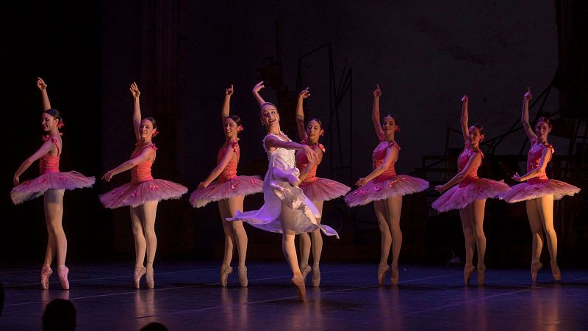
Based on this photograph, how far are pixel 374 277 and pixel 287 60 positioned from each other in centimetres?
971

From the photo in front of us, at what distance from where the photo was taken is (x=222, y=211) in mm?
13930

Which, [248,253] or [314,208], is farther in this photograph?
[248,253]

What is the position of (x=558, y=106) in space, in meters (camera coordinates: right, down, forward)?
(3.69, -0.83, 23.14)

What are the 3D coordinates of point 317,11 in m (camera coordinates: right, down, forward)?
(0.35, -2.29, 24.59)

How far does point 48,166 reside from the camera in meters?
13.2

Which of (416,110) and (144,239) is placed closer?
(144,239)

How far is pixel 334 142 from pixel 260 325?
49.8 ft

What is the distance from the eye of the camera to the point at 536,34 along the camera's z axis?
2292 cm

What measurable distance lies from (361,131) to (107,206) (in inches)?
436

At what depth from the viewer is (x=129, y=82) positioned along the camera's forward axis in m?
23.3

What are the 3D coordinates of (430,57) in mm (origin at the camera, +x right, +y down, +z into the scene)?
(1942, -1539, 23656)

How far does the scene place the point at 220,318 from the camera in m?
9.78

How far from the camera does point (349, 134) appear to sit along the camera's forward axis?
2409 cm

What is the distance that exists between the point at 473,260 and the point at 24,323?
10251mm

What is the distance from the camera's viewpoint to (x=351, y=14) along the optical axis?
2431cm

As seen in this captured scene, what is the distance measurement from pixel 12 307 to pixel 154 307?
3.01ft

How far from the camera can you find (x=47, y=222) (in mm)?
13172

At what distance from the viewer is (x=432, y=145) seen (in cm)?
2356

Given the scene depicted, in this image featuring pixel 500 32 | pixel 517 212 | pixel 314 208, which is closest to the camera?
pixel 314 208

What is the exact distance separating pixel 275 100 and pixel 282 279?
986 cm

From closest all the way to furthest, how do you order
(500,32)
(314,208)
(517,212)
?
(314,208) → (517,212) → (500,32)

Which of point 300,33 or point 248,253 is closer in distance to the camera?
point 248,253
